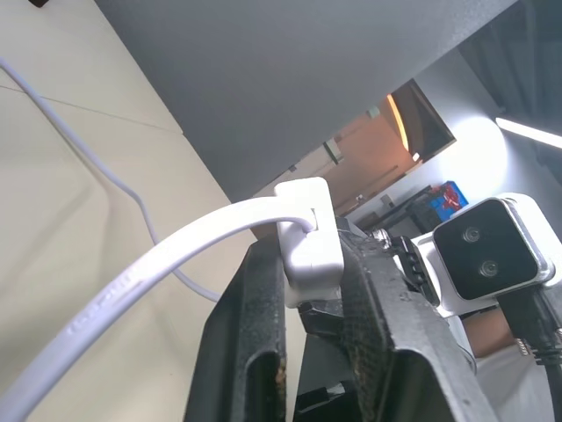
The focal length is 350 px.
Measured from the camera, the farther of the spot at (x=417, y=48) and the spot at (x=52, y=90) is the spot at (x=417, y=48).
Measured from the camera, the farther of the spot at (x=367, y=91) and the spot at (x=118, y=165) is the spot at (x=367, y=91).
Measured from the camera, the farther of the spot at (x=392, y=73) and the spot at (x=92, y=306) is the spot at (x=392, y=73).
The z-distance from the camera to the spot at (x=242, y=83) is 81.8 centimeters.
